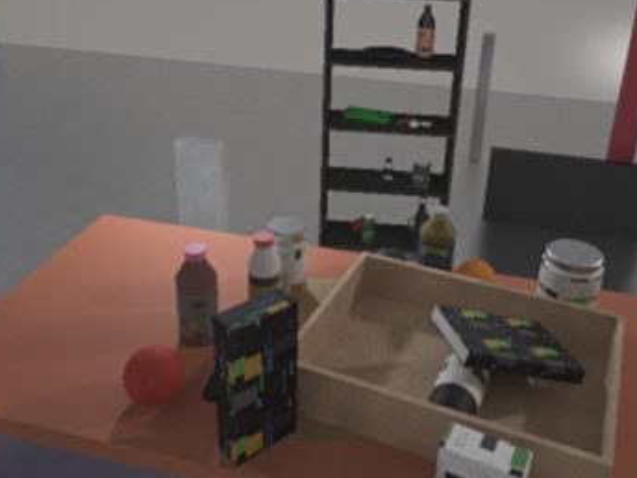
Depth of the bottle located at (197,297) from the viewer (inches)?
39 inches

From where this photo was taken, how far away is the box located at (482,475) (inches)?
30 inches

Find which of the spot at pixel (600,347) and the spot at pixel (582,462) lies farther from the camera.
The spot at pixel (600,347)

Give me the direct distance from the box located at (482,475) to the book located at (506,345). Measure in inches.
8 inches

